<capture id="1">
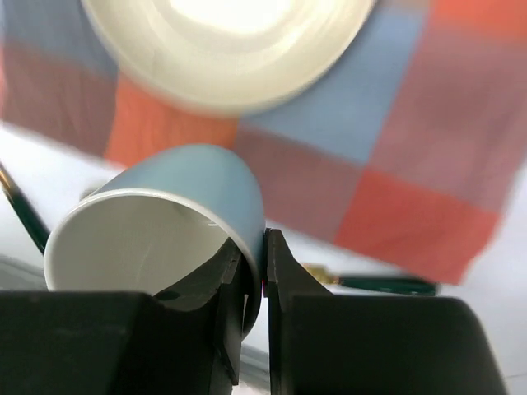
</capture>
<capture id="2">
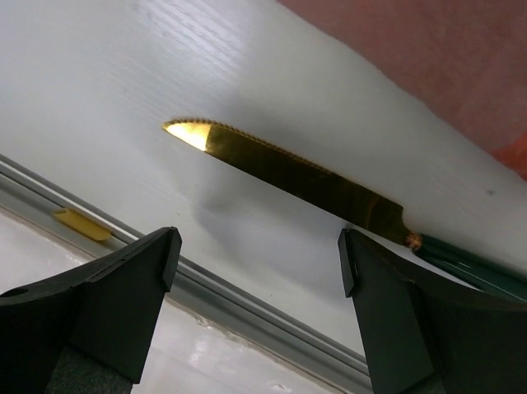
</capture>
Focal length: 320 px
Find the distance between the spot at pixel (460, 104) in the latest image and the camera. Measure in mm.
96 mm.

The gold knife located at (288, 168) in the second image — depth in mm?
132 mm.

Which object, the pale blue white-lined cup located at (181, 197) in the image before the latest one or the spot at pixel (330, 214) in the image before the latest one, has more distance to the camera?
The spot at pixel (330, 214) in the image before the latest one.

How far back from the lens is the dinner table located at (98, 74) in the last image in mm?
131 mm.

